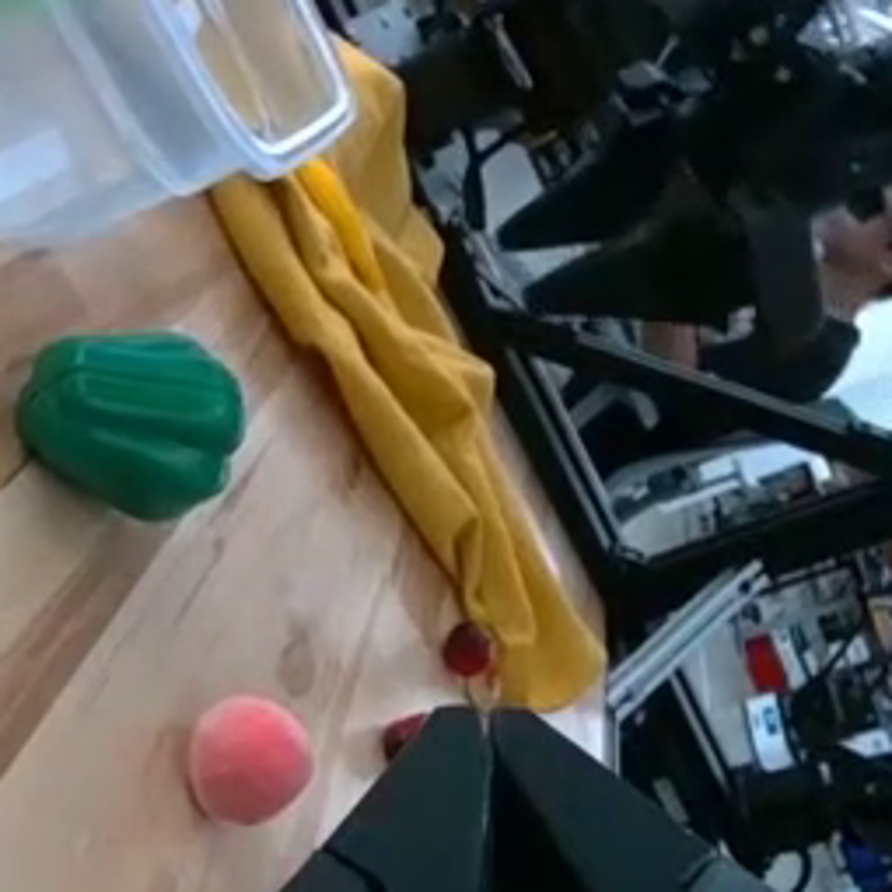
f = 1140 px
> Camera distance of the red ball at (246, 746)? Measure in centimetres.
30cm
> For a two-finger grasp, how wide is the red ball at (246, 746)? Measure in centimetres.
3cm
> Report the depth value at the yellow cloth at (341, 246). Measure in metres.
0.51m
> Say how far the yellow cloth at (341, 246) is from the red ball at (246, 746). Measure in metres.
0.28m
